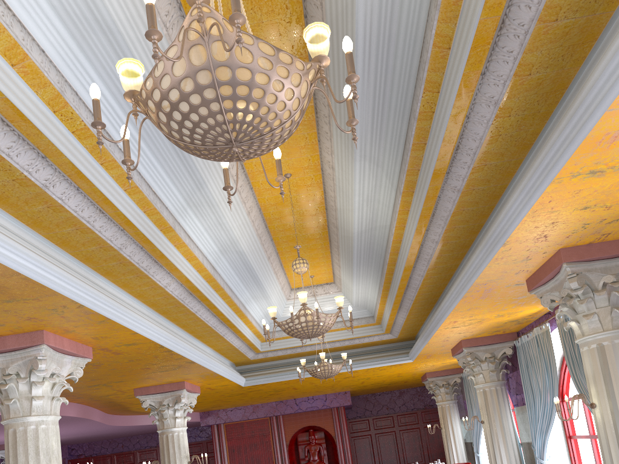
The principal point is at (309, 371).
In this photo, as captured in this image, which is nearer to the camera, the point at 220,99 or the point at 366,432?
the point at 220,99

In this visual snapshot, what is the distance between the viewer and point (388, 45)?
12.4ft

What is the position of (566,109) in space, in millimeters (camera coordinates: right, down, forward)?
(1844, -1880, 3712)

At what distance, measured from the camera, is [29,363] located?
5.68 meters

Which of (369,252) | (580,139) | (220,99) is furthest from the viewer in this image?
(369,252)

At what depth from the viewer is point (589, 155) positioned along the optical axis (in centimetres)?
339

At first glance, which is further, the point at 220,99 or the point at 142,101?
the point at 142,101

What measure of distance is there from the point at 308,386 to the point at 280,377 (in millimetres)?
2012

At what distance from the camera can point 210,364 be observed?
9.22 m

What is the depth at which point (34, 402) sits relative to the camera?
5.75 metres

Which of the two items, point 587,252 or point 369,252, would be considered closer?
point 587,252

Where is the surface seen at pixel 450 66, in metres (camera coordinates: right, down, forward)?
(0.97, -2.10, 3.56)

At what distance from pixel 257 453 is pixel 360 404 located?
170 inches

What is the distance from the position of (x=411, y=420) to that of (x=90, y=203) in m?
15.7

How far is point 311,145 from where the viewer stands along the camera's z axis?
19.1 ft

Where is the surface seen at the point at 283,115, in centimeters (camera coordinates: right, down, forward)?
(-10, -103, 209)

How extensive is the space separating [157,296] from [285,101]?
504 cm

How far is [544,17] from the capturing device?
2.89m

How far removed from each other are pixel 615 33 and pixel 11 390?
6125 mm

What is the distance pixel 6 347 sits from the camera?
556 centimetres

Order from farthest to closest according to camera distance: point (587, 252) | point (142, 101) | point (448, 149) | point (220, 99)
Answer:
point (587, 252), point (448, 149), point (142, 101), point (220, 99)

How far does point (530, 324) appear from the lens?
921cm

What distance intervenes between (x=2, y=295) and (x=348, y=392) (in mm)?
12999
